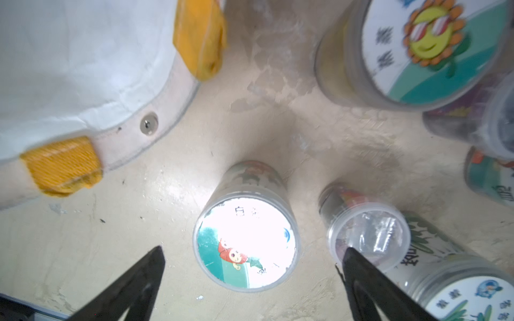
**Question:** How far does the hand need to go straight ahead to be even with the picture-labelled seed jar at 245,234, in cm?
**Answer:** Looking down the gripper's axis, the fingertips are behind the picture-labelled seed jar at 245,234 by 3.7 cm.

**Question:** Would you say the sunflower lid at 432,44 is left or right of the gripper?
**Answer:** The sunflower lid at 432,44 lies to the gripper's right.

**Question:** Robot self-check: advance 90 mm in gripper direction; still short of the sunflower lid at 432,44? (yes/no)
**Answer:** No

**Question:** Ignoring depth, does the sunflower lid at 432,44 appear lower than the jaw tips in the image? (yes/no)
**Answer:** No.

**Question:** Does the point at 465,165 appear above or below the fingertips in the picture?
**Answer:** The point at 465,165 appears above the fingertips in the picture.

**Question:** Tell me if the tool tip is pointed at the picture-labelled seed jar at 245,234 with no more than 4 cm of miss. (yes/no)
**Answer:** Yes

